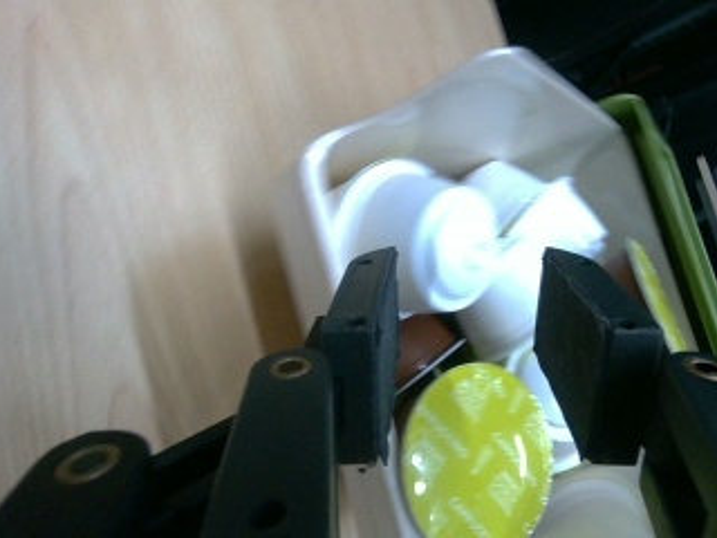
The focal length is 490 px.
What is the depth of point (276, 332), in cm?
18.3
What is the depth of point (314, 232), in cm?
13.5
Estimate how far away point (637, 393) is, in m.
0.075
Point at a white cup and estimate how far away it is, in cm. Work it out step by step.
Pixel: (408, 211)
Opposite edges: (362, 172), (482, 293)
Size in the image = √((482 − 362)² + (293 − 172)²) = 170 px
Actual size ≈ 5.2 cm
Depth = focal length × actual size / size in the image = 490 × 5.2 / 170 = 15.0 cm
